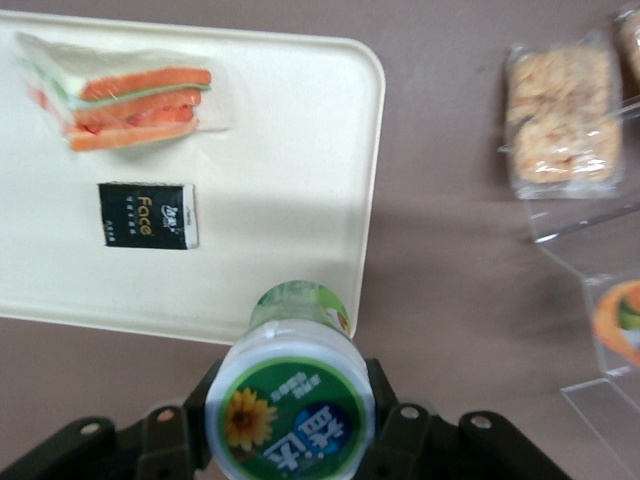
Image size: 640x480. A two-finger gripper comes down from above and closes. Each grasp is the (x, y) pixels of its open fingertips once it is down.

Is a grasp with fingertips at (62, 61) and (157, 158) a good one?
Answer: No

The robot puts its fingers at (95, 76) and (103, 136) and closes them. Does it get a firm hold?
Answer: No

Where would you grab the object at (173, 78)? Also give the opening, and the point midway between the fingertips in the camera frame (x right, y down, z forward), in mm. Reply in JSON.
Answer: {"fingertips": [[86, 43], [92, 165]], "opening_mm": 79, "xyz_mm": [-160, -91, 261]}

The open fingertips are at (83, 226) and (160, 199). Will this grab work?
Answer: No

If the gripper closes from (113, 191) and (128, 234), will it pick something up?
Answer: No

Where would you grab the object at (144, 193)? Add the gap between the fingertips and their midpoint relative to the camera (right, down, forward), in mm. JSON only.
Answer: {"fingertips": [[174, 253], [193, 175]], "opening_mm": 73, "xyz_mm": [-121, -21, 331]}

